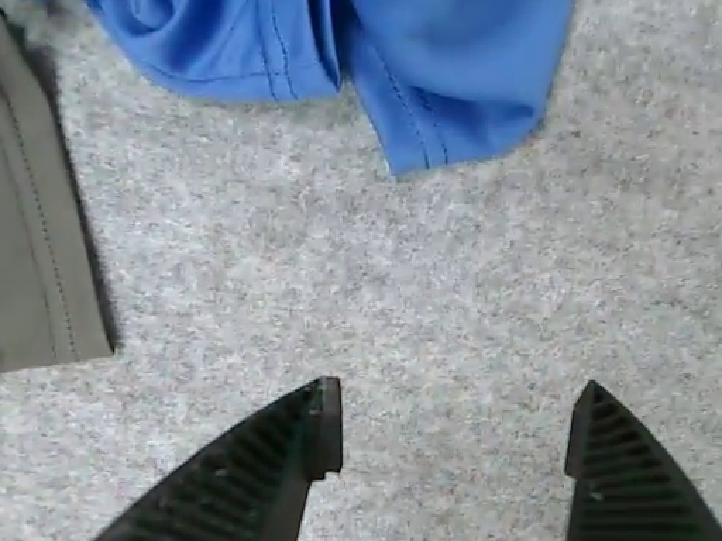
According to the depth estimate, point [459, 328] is 21.0 centimetres from the camera.
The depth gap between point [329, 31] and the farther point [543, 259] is 4.3 centimetres.
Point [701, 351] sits 21.3 centimetres from the camera.
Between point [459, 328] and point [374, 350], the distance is 2.9 centimetres.
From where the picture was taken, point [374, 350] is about 21.4 centimetres away.
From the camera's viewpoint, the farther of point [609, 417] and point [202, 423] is point [202, 423].
